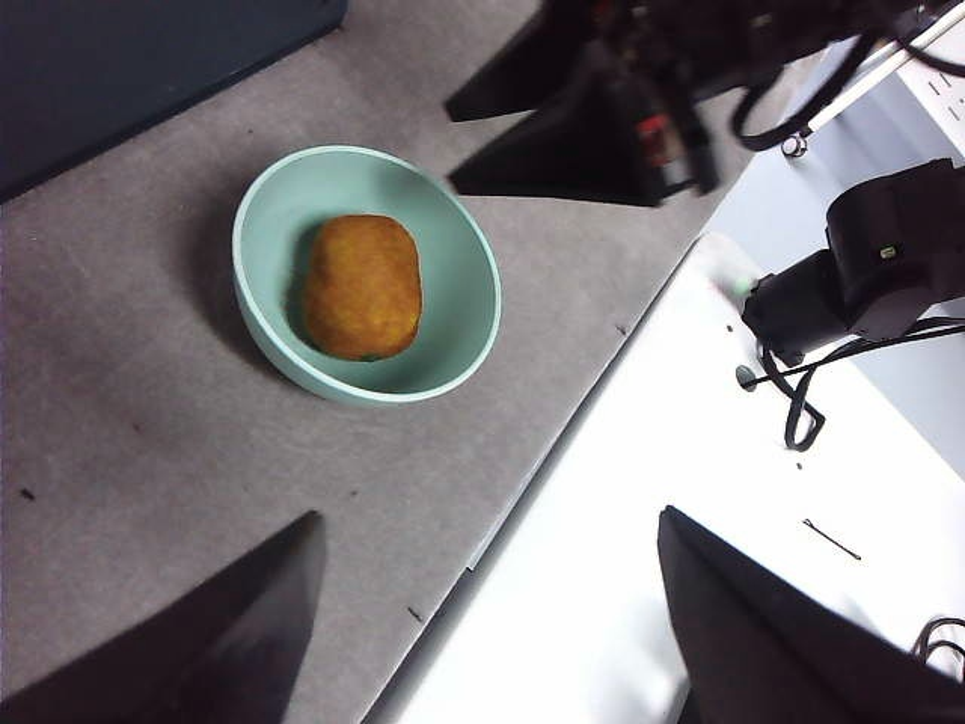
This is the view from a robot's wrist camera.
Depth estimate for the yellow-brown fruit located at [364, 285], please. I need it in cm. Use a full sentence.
The z-distance from the camera to the yellow-brown fruit located at [364, 285] is 30.3 cm.
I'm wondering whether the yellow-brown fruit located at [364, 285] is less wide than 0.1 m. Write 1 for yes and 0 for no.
1
